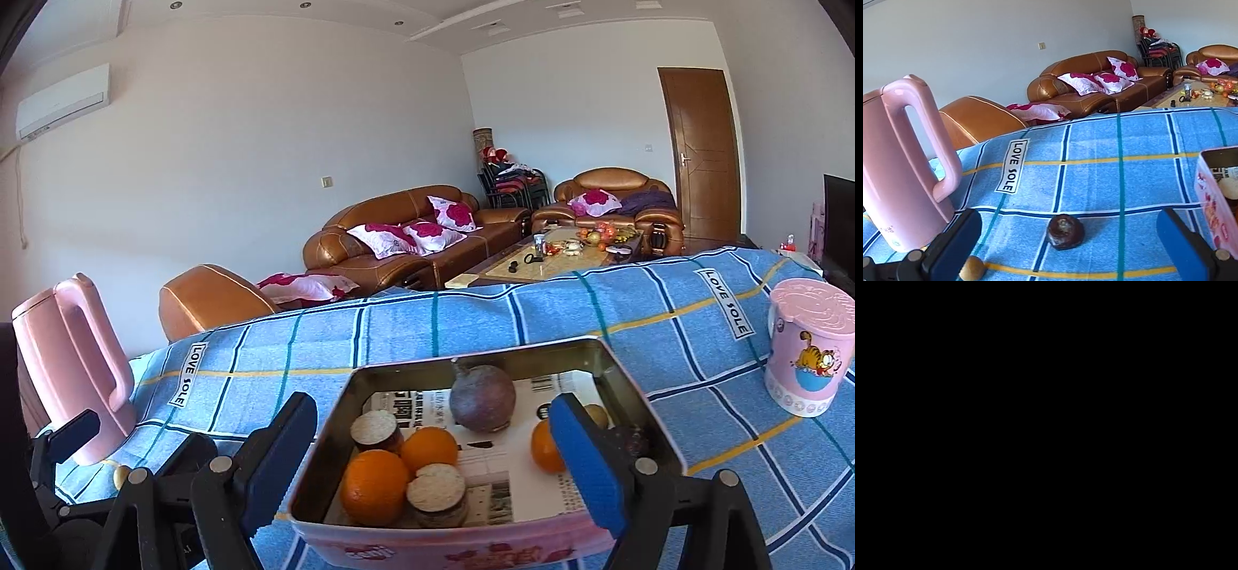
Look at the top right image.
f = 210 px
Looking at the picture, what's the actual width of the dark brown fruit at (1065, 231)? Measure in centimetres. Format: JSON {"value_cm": 3.8}
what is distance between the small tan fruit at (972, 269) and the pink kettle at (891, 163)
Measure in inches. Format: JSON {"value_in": 6.3}
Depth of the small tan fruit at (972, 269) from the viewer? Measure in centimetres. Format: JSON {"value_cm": 16.6}
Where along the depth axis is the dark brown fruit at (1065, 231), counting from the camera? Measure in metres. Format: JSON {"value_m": 0.192}
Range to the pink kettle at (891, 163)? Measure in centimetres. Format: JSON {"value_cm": 19.1}
